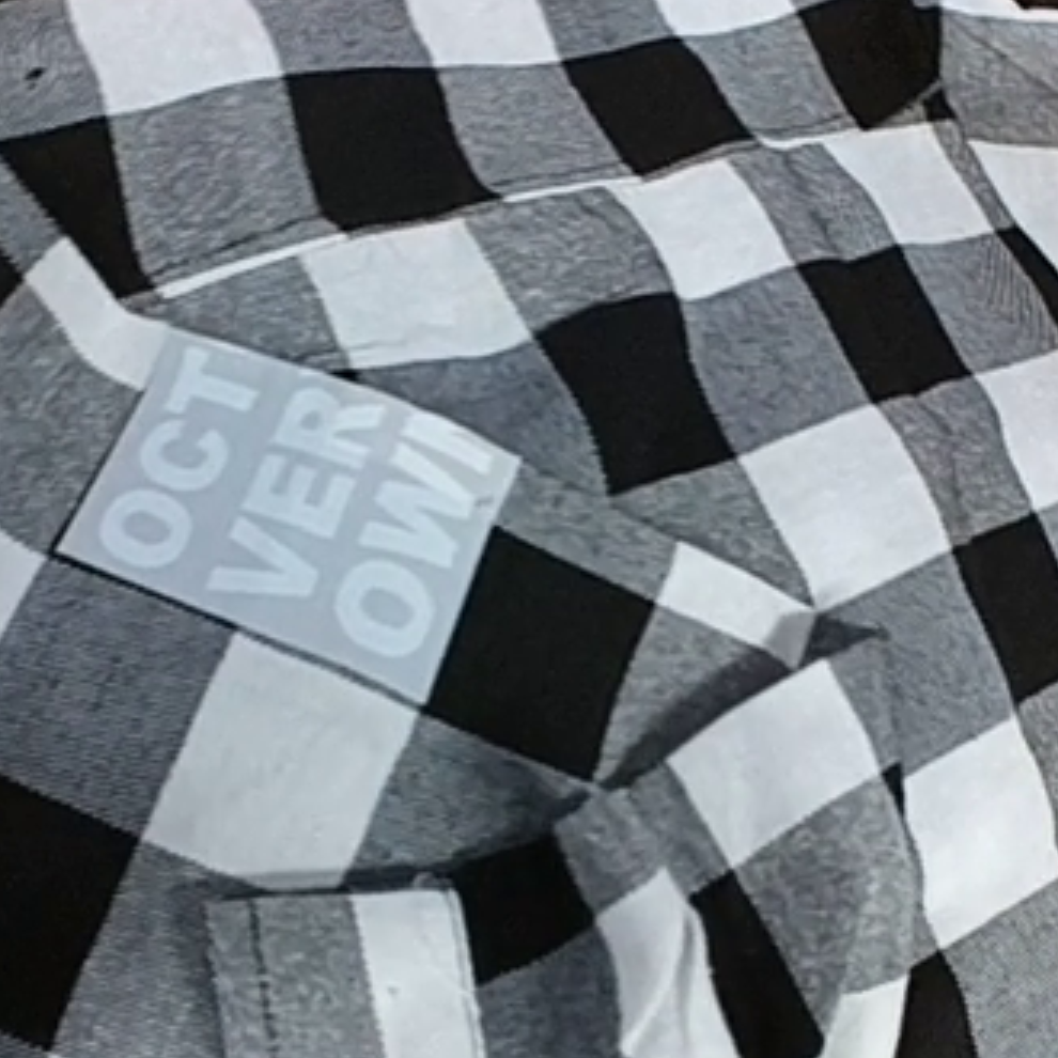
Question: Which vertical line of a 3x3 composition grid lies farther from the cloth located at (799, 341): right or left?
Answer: Left

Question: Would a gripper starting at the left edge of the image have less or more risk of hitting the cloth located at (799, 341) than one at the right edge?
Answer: Less

